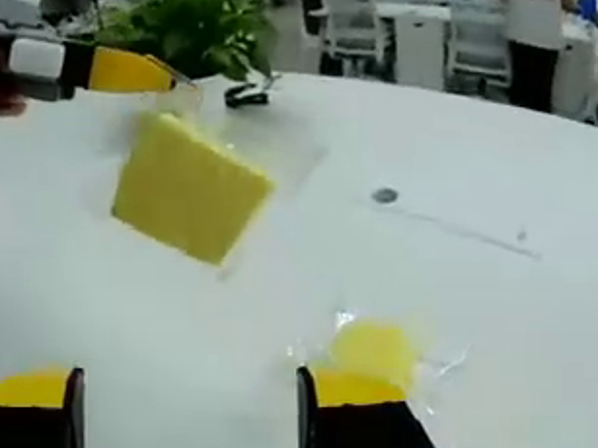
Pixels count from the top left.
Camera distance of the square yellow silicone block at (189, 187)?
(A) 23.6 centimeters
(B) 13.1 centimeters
(A) 23.6 centimeters
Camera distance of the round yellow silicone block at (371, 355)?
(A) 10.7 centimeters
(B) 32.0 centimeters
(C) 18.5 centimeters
(B) 32.0 centimeters
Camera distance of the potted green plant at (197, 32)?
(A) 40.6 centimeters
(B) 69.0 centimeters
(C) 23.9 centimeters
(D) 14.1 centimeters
(B) 69.0 centimeters
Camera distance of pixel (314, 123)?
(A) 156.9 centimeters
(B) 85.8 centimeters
(B) 85.8 centimeters
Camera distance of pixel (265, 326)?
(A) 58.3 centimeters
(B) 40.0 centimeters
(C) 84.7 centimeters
(B) 40.0 centimeters
